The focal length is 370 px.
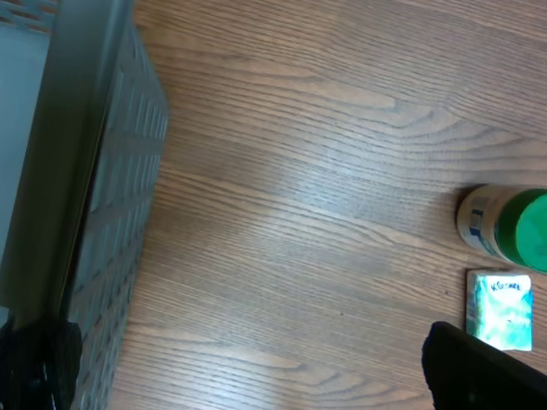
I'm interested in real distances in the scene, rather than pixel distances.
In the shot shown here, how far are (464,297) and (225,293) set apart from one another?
0.248 meters

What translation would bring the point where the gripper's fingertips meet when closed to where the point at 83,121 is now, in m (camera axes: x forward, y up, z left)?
(0.000, 0.056, 0.043)

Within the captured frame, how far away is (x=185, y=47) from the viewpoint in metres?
0.352

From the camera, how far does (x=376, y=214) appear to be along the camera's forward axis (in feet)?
1.250

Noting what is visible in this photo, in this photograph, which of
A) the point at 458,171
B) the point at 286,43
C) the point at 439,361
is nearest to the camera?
the point at 439,361

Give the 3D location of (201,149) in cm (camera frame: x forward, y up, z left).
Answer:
(36.4, 5.5, 7.2)

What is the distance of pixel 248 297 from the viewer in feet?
1.257

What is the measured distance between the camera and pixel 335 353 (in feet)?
1.296

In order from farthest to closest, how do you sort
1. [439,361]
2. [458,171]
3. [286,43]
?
[458,171], [286,43], [439,361]

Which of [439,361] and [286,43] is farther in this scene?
[286,43]

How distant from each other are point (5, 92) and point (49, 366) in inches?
13.90

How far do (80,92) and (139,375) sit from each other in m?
0.373

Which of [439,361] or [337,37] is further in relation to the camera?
[337,37]

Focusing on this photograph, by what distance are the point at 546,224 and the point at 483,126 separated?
0.121m

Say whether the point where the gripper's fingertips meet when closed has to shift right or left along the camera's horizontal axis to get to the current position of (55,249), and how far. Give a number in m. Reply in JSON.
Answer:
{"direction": "left", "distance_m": 0.051}

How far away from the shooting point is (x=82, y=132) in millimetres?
95

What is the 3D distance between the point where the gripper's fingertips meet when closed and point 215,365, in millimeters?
329

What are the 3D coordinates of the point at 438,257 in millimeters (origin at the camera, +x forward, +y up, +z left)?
(390, -54, -168)

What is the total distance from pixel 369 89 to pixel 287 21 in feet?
0.338

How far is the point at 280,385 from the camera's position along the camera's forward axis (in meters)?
0.396

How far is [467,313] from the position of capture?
38.8cm

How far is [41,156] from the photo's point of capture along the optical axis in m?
0.094

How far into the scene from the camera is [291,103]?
36.4 centimetres

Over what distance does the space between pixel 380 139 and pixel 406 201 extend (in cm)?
6.7

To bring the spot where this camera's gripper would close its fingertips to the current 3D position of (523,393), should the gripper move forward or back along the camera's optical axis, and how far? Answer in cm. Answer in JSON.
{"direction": "back", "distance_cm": 2.9}

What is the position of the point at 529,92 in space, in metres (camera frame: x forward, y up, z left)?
(0.378, 0.110, -0.250)

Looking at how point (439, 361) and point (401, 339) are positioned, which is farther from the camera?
point (401, 339)
